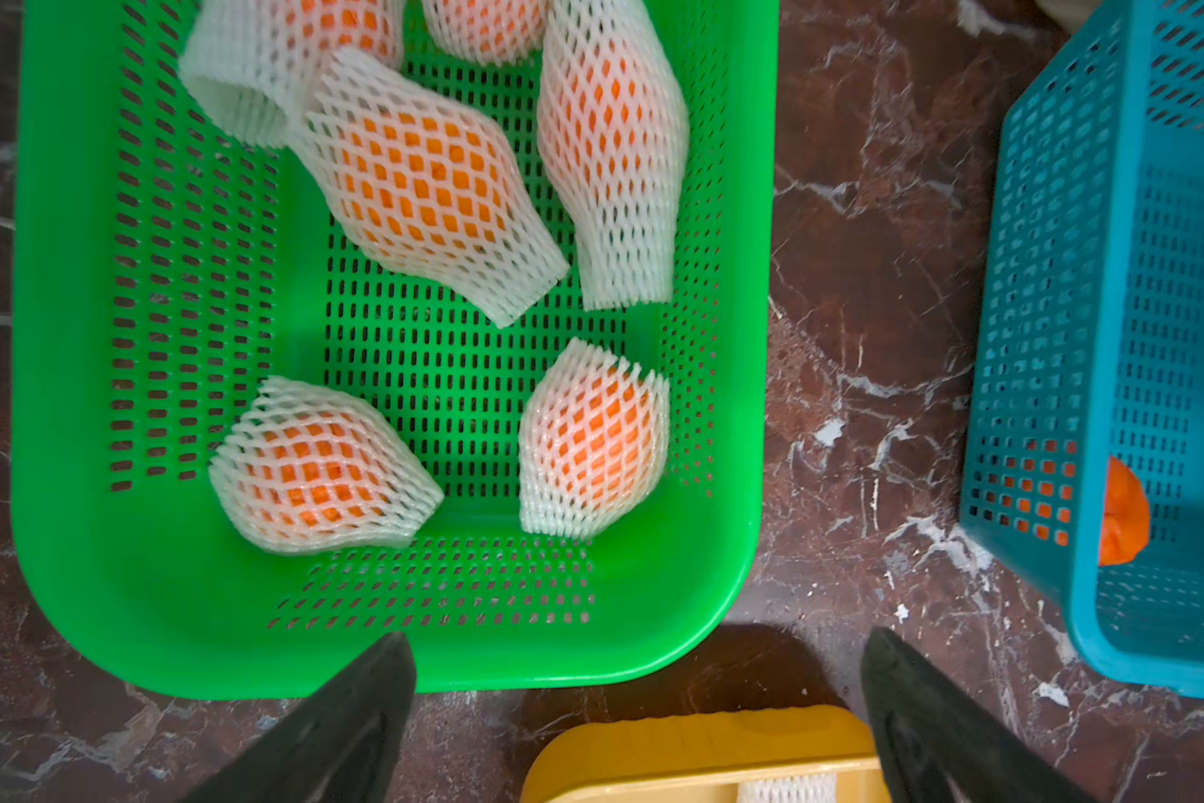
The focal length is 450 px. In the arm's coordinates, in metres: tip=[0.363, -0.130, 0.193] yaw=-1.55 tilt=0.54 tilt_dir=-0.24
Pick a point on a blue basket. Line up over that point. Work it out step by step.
Blue basket: at (1143, 394)
Spot straight below the gripper: (595, 523)
Gap right in the picture ≈ 0.398 m
Gap up in the picture ≈ 0.062 m
Picture right, in the arm's axes = (cos(yaw), sin(yaw)) = (cos(-1.55), sin(-1.55)) = (0.021, -1.000)
Picture up, in the arm's axes = (-sin(yaw), cos(yaw)) = (1.000, 0.021)
Move = gap right · picture right + gap up · picture up = 0.398 · (0.021, -1.000) + 0.062 · (1.000, 0.021) = (0.070, -0.397) m
New position = tip + move = (0.363, -0.130) + (0.070, -0.397) = (0.433, -0.527) m
Length of the move = √(0.070² + (-0.397)²) = 0.403 m
Lined up before the move (within 0.02 m)? 0.403 ≥ 0.02, so no
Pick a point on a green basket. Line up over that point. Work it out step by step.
Green basket: at (193, 282)
Spot straight below the gripper: (595, 523)
Gap right in the picture ≈ -0.174 m
Gap up in the picture ≈ 0.104 m
Picture right, in the arm's axes = (cos(yaw), sin(yaw)) = (cos(-1.55), sin(-1.55)) = (0.021, -1.000)
Picture up, in the arm's axes = (-sin(yaw), cos(yaw)) = (1.000, 0.021)
Move = gap right · picture right + gap up · picture up = -0.174 · (0.021, -1.000) + 0.104 · (1.000, 0.021) = (0.100, 0.176) m
New position = tip + move = (0.363, -0.130) + (0.100, 0.176) = (0.463, 0.046) m
Length of the move = √(0.100² + 0.176²) = 0.202 m
Lined up before the move (within 0.02 m)? 0.202 ≥ 0.02, so no
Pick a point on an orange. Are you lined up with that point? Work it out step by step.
Orange: at (1126, 525)
Spot straight below the gripper: (595, 523)
Gap right in the picture ≈ 0.281 m
Gap up in the picture ≈ -0.008 m
Picture right, in the arm's axes = (cos(yaw), sin(yaw)) = (cos(-1.55), sin(-1.55)) = (0.021, -1.000)
Picture up, in the arm's axes = (-sin(yaw), cos(yaw)) = (1.000, 0.021)
Move = gap right · picture right + gap up · picture up = 0.281 · (0.021, -1.000) + (-0.008) · (1.000, 0.021) = (-0.002, -0.281) m
New position = tip + move = (0.363, -0.130) + (-0.002, -0.281) = (0.361, -0.411) m
Length of the move = √((-0.002)² + (-0.281)²) = 0.281 m
Lined up (within 0.02 m)? 0.281 ≥ 0.02, so no
